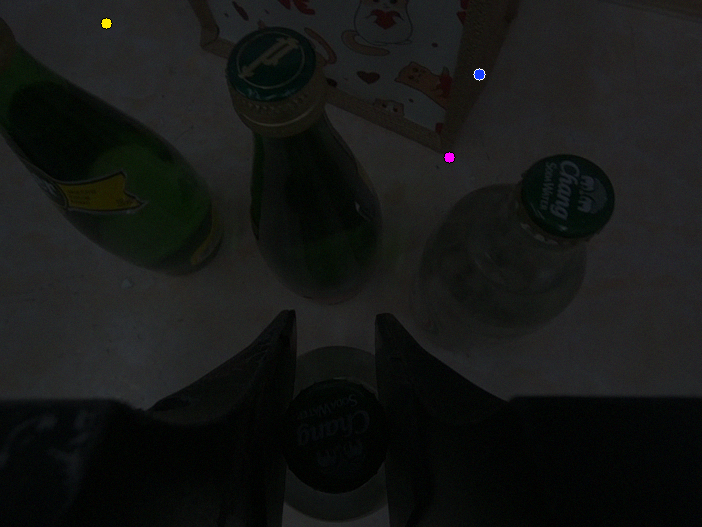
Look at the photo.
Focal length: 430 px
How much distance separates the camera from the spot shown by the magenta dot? approximately 31.3cm
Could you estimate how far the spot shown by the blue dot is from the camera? approximately 28.8cm
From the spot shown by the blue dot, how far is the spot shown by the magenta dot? approximately 5.8cm
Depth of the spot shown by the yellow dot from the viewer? approximately 35.7cm
